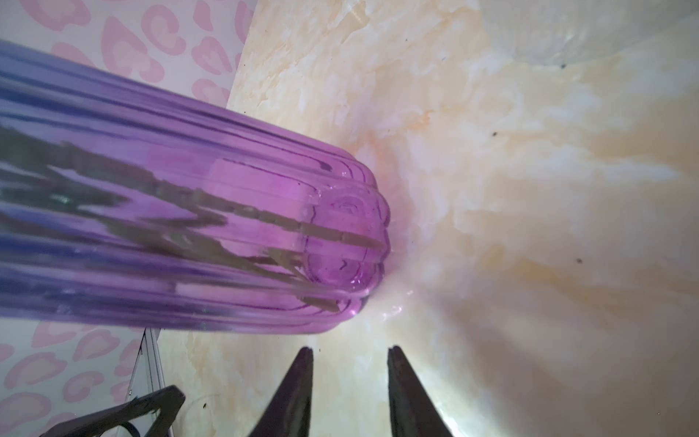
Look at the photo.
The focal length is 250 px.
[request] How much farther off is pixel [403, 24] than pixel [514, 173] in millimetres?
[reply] 60
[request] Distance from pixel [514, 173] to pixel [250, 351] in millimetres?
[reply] 243
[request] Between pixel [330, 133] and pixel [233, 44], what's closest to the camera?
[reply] pixel [330, 133]
